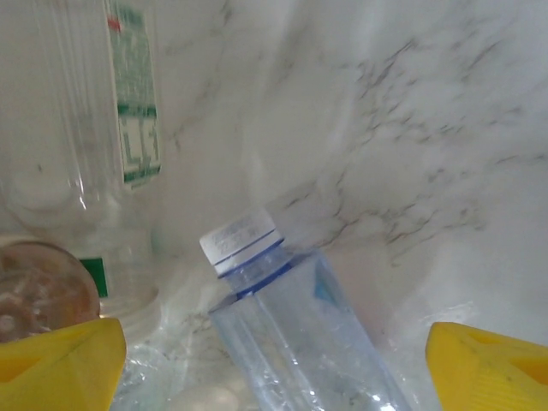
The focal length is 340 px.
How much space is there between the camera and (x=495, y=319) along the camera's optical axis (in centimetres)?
15.7

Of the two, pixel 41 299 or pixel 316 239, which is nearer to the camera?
pixel 41 299

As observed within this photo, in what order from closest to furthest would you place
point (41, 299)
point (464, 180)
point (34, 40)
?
point (41, 299) → point (464, 180) → point (34, 40)

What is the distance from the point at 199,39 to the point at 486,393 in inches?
7.15

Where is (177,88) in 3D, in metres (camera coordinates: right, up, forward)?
(-0.050, 0.063, 0.176)

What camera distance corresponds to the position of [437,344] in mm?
88

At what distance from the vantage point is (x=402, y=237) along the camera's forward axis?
162mm

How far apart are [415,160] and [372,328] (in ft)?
0.28

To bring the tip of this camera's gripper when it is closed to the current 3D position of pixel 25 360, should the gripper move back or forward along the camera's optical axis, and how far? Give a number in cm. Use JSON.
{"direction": "back", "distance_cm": 2.2}

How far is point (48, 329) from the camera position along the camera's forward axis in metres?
0.11

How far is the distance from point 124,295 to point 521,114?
19.5 centimetres

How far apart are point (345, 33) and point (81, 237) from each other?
0.15 metres

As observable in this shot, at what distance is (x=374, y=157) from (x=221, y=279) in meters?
0.10

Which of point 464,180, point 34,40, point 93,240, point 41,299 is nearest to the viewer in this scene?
point 41,299

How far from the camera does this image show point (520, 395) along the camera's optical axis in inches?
2.37

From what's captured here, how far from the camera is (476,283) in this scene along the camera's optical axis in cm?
15.7

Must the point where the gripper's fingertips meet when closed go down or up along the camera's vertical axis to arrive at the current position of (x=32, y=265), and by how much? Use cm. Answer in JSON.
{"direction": "up", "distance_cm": 1.7}

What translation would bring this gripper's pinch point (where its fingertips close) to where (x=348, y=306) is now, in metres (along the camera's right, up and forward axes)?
(0.036, -0.011, 0.070)

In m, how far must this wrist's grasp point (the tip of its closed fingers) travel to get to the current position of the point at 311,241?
0.08

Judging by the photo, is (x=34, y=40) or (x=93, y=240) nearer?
(x=93, y=240)

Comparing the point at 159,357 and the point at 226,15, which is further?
the point at 159,357

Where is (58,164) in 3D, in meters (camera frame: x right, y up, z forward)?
(-0.079, 0.016, 0.122)

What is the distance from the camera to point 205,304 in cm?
18.3

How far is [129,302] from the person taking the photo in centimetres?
15.4

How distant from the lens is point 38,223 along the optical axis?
12.4 cm

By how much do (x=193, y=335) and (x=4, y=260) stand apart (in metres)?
0.10

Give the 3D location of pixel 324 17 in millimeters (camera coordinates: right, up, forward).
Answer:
(25, 92, 160)
